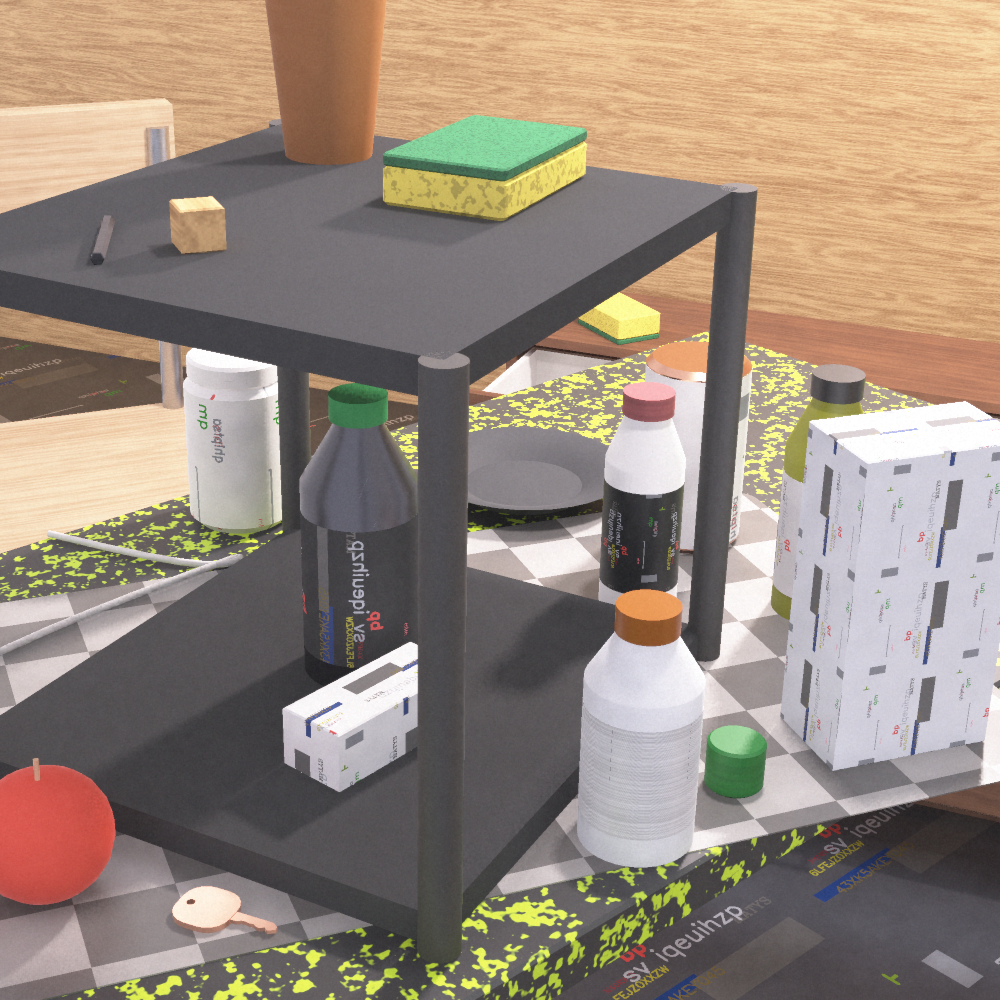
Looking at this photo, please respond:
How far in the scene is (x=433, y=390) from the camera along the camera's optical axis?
647 millimetres

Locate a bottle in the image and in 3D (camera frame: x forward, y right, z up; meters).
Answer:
[641,737], at (0.790, 0.063, -0.106)

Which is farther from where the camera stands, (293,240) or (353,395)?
(353,395)

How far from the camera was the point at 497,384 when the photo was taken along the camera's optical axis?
2.177m

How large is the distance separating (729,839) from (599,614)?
0.202 metres

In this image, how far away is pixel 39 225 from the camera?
80.5cm

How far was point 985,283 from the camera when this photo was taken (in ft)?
10.011

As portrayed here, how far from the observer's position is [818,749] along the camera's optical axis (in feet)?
2.973

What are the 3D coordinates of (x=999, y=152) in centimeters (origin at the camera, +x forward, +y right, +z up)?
(296.0, 83.6, 58.1)

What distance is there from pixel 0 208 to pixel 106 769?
1.387 m

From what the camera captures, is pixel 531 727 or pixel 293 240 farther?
pixel 531 727

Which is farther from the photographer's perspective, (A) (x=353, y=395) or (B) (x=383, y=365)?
(A) (x=353, y=395)

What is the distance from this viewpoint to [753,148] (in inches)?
122.53

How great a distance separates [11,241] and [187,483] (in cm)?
128.6

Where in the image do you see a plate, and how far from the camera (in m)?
[533,470], 1.229 m

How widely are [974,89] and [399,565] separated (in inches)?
91.01

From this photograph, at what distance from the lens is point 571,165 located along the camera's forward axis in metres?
0.886

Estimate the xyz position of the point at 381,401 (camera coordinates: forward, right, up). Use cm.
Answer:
(88.2, -5.9, 4.9)

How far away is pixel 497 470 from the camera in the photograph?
4.028 ft
